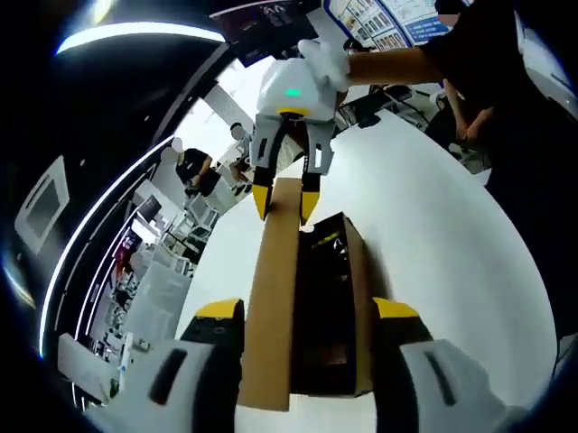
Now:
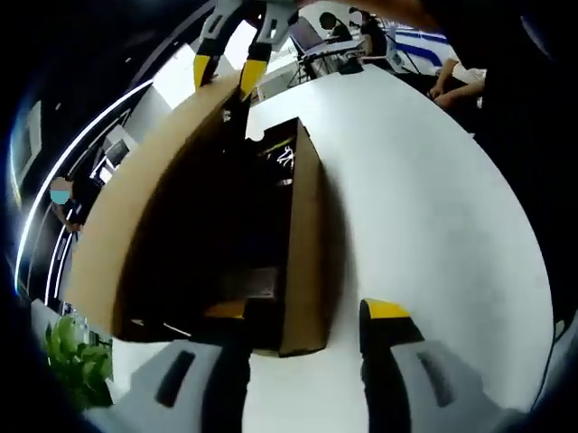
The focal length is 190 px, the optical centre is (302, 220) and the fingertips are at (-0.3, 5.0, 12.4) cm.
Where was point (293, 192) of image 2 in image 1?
[353, 288]
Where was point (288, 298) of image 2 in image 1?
[357, 361]
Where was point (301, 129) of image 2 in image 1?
[347, 223]
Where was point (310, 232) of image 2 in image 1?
[365, 312]
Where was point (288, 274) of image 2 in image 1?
[356, 347]
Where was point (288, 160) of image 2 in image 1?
[341, 253]
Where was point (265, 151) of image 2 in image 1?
[317, 243]
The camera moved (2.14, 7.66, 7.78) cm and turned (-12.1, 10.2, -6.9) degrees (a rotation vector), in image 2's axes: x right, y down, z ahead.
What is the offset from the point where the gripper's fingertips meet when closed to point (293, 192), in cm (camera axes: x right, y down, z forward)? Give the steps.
In image 1: (353, 288)
Lens distortion: too large to triangulate
Estimated depth ≈ 17.3 cm
Right of the camera = (x − centre x) × depth ÷ focal length = (293 − 302) × 17.3 ÷ 190 = -0.8 cm
Down from the camera = (y − centre y) × depth ÷ focal length = (192 − 220) × 17.3 ÷ 190 = -2.5 cm
Offset = (right, down, depth) − fingertips = (-0.8, -2.5, 17.3) − (-0.3, 5.0, 12.4) = (-0.5, -7.5, 4.9) cm
Is that point where the fingertips would close? no
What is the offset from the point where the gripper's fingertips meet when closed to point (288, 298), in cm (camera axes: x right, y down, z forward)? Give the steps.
In image 1: (357, 361)
Lens distortion: too large to triangulate
Estimated depth ≈ 12.4 cm
Right of the camera ≈ -0.9 cm
Down from the camera ≈ 5.4 cm
Offset = (right, down, depth) − fingertips = (-0.9, 5.4, 12.4) − (-0.3, 5.0, 12.4) = (-0.6, 0.4, 0.0) cm
Is that point where the fingertips would close? yes
